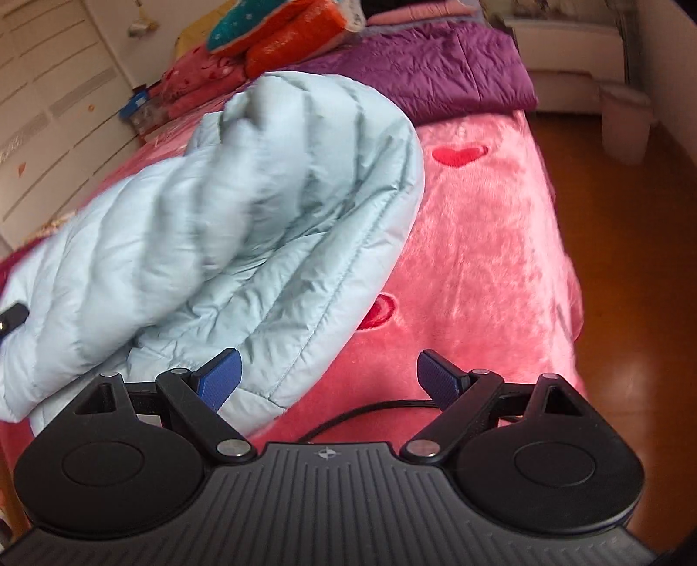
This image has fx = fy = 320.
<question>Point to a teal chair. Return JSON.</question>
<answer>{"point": null}</answer>
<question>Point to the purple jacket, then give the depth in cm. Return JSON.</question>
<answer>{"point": [436, 70], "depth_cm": 34.1}</answer>
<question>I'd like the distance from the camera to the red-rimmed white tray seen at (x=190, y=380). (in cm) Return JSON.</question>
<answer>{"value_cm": null}</answer>
